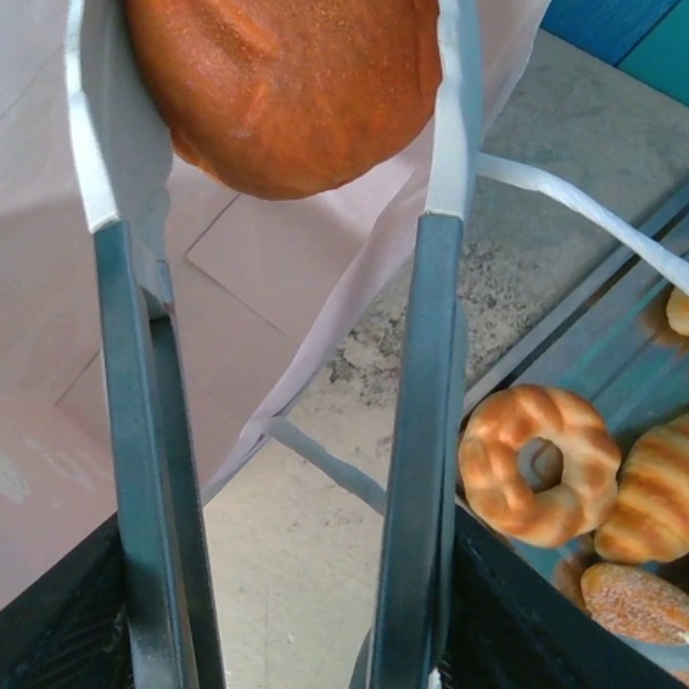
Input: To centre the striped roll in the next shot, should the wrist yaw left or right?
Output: right
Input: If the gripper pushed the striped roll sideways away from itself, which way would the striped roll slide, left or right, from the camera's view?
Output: right
